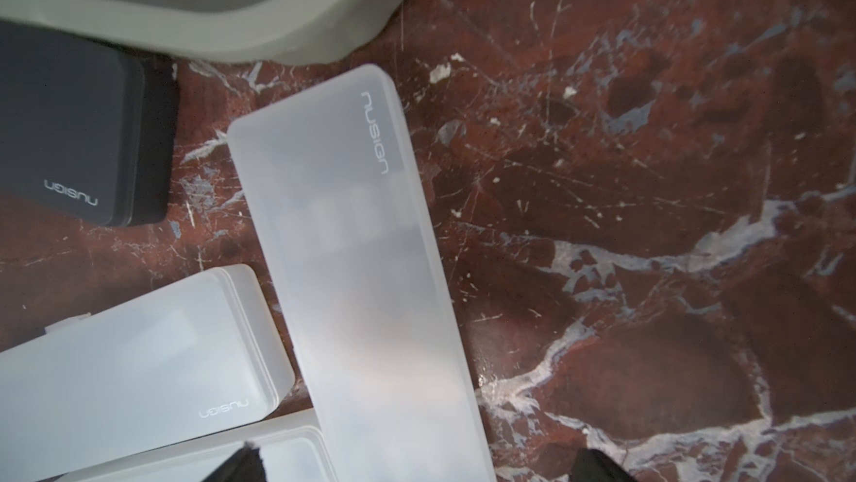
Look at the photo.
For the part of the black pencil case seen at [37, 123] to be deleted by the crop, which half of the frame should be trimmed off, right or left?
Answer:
left
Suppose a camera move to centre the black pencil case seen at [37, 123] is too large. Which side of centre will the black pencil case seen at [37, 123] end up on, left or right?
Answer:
right
